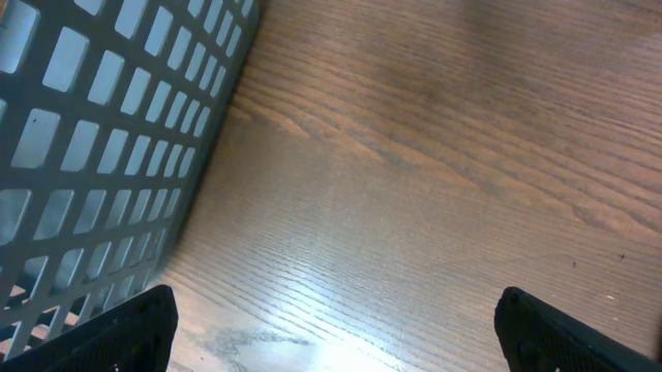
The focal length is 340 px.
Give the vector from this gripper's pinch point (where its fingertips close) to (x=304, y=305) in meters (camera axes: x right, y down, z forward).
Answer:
(-0.027, 0.078, 0.221)

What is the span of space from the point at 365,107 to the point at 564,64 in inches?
7.01

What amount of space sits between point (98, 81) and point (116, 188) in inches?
2.76

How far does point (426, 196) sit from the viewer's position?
0.305 meters

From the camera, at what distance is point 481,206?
298 millimetres

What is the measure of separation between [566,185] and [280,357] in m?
0.302

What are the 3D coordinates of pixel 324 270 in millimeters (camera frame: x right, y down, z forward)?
(-9, 78, 315)

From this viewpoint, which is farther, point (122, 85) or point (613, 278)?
point (613, 278)

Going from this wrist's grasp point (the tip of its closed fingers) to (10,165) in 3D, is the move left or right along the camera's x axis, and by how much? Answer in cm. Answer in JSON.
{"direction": "left", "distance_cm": 13.4}

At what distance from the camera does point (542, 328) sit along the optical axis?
0.075 meters

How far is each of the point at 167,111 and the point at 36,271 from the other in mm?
118

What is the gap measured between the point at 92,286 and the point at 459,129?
310mm

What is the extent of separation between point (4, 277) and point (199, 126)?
16.2 centimetres

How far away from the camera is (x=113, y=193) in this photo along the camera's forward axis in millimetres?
205

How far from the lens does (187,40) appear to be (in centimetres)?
21.8

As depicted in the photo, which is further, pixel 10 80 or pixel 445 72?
pixel 445 72

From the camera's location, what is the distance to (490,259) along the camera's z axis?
0.969 ft

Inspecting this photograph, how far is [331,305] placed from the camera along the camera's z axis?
0.313m

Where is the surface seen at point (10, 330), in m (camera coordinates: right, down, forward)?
(-0.168, 0.074, 0.173)

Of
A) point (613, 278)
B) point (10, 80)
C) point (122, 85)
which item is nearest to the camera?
point (10, 80)

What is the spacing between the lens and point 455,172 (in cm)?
30.2

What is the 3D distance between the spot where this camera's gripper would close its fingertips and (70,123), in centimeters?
15.2

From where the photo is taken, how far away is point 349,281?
31.1 centimetres

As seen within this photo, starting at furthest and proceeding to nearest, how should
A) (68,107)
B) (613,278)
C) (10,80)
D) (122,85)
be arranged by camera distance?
(613,278) → (122,85) → (68,107) → (10,80)

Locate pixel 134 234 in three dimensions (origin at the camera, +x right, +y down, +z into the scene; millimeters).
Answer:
(-147, 35, 247)

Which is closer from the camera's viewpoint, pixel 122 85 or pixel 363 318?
pixel 122 85

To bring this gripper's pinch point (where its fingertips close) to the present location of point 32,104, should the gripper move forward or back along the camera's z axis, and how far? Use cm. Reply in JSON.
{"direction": "forward", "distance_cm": 4.2}
